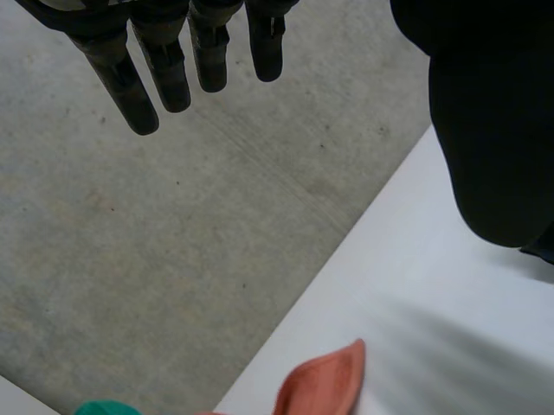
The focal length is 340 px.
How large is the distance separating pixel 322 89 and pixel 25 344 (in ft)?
2.33

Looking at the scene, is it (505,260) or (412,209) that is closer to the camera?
(505,260)

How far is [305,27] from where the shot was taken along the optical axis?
67.4cm

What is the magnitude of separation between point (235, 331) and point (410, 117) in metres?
0.56

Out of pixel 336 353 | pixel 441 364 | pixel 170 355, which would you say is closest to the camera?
pixel 441 364

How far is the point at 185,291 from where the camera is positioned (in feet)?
2.06

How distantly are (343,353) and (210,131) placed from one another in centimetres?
44.6

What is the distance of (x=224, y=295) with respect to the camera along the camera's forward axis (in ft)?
2.10

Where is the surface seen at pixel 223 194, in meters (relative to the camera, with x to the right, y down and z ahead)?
(-0.102, -0.031, 0.642)

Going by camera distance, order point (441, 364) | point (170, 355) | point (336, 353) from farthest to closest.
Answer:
point (170, 355) > point (336, 353) > point (441, 364)

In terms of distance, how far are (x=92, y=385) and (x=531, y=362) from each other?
25.73 inches

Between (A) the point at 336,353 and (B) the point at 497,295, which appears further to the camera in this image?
(A) the point at 336,353

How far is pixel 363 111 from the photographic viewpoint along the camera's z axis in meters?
0.70

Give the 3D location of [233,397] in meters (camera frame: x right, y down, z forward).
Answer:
(-0.078, 0.329, 0.594)

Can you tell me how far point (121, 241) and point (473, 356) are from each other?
1.823 ft

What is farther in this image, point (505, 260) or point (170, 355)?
point (170, 355)

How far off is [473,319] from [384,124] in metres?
0.50

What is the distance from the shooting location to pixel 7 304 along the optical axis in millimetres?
571

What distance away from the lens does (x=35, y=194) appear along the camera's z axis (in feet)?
1.90

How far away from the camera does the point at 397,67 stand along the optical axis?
2.334 feet

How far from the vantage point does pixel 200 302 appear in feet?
2.07

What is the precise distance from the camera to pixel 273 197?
25.96 inches

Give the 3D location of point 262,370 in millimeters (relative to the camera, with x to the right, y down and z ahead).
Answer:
(-25, 270, 570)
